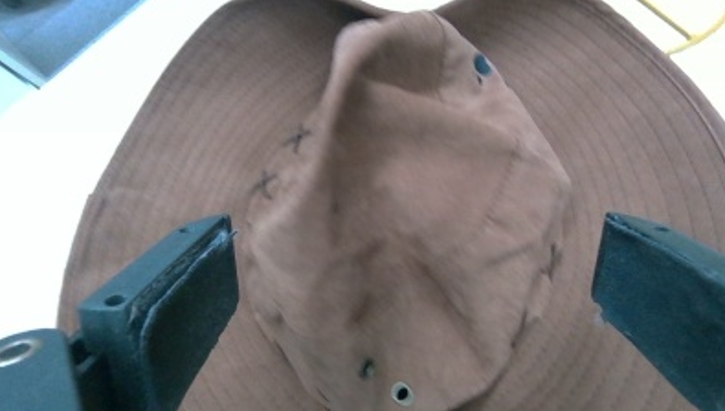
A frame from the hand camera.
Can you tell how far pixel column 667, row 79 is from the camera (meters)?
0.216
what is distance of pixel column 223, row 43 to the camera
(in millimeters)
262
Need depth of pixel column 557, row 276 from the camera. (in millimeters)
214
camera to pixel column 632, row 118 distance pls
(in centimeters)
22.3
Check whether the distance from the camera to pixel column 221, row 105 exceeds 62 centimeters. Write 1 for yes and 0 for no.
0
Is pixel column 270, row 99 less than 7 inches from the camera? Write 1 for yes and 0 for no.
0
